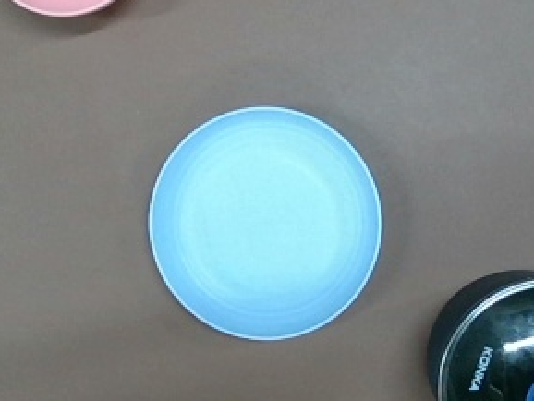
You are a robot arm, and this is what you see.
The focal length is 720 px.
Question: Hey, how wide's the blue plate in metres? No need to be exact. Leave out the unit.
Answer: 0.20

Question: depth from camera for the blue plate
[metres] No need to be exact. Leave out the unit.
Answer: 0.63

